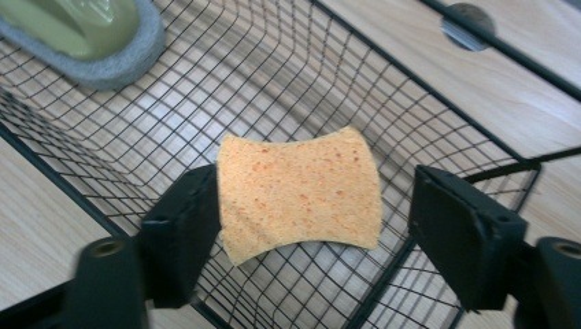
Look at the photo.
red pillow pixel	Red pillow not found
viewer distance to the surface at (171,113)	0.212 metres
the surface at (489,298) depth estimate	0.068 metres
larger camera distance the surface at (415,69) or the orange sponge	The surface at (415,69)
